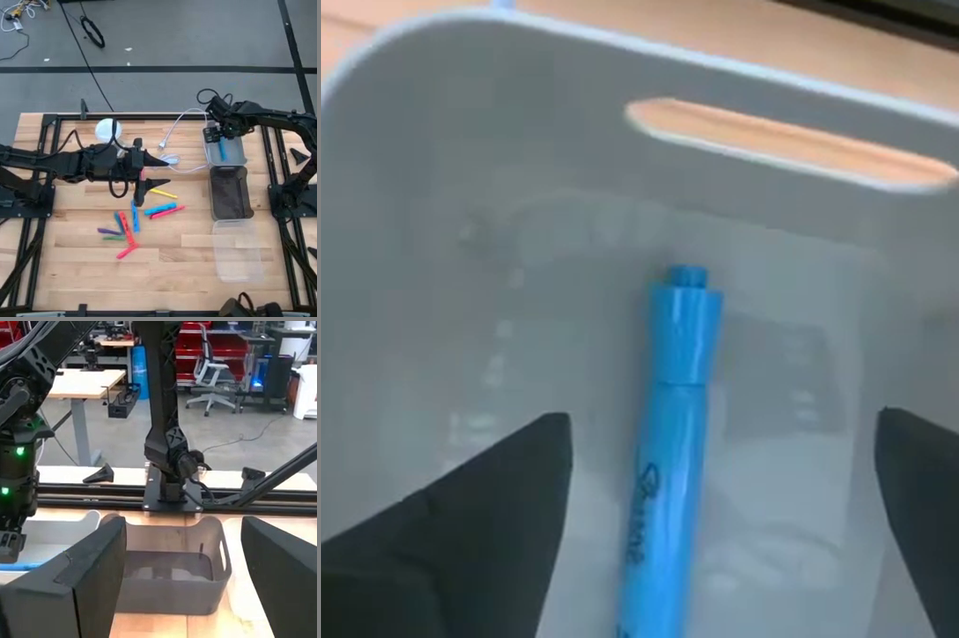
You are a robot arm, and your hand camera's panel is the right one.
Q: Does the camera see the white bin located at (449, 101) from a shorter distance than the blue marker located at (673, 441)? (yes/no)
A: yes
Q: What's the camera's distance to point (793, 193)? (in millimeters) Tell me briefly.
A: Point (793, 193) is at a depth of 128 mm.
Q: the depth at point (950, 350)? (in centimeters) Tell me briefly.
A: The distance between the lens and point (950, 350) is 14.8 cm.
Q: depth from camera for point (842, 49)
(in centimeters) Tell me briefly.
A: Point (842, 49) has a depth from the camera of 16.5 cm.
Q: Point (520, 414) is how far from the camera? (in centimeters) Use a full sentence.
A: Relative to the camera, point (520, 414) sits at a depth of 16.2 cm.
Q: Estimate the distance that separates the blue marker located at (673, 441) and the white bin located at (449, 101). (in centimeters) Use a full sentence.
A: distance from the blue marker located at (673, 441) to the white bin located at (449, 101) is roughly 8.9 cm
